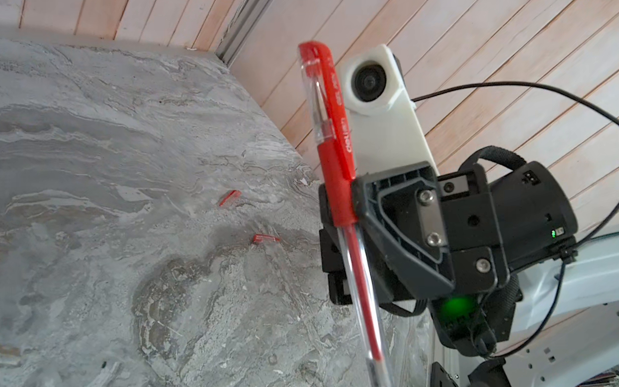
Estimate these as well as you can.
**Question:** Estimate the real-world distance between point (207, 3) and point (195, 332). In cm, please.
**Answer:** 55.7 centimeters

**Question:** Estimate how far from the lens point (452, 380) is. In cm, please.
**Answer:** Close to 58.7 centimeters.

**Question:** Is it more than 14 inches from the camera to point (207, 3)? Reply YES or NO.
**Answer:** YES

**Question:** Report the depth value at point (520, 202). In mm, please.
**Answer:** Looks like 226 millimeters.

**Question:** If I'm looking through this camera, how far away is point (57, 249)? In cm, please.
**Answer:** 28.9 centimeters from the camera.

